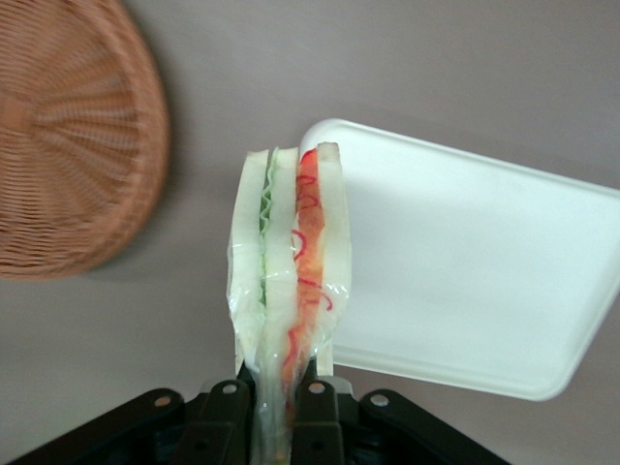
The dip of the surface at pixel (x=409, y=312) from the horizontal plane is 0°.
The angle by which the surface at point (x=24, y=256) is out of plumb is 33°.
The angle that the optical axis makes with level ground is 72°.
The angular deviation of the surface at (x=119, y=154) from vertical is 89°.
